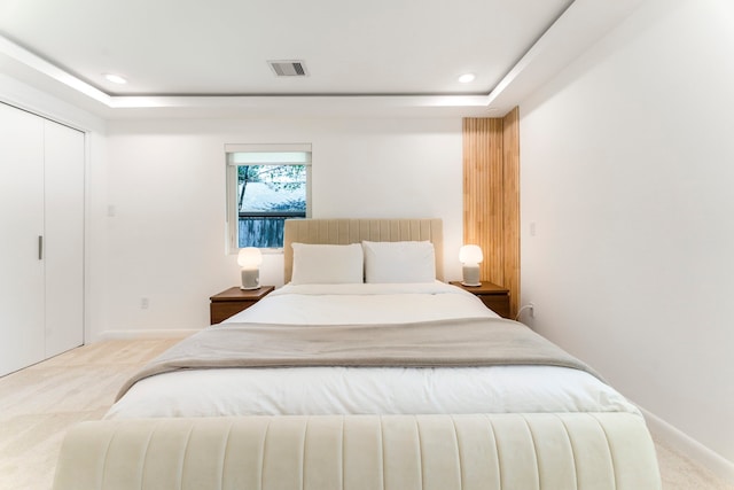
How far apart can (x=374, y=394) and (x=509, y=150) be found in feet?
9.92

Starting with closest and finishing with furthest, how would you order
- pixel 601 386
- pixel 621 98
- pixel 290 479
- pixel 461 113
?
pixel 290 479 < pixel 601 386 < pixel 621 98 < pixel 461 113

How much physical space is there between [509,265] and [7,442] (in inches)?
150

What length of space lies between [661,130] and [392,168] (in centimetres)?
219

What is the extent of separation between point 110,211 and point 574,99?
4.41 m

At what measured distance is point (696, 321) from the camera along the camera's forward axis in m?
1.57

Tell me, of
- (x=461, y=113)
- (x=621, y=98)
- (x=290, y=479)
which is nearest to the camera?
(x=290, y=479)

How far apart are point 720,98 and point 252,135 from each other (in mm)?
3478

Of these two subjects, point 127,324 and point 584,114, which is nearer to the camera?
point 584,114

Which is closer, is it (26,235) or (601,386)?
(601,386)

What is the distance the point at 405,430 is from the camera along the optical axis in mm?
1071

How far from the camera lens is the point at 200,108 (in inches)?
124

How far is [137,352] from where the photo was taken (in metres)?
3.07

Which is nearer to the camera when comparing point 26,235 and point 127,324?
point 26,235

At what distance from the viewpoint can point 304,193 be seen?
3621 millimetres

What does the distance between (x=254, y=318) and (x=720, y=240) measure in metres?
2.34

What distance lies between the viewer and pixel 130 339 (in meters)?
3.44

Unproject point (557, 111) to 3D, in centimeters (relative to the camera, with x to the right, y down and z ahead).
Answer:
(151, -106, 262)

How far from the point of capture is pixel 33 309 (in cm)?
282

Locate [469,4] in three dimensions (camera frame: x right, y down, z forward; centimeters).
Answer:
(60, -141, 193)

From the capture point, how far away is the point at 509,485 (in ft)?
3.39

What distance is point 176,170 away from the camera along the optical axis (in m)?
3.48

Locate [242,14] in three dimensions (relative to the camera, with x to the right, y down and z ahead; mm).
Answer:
(-755, -1399, 2004)
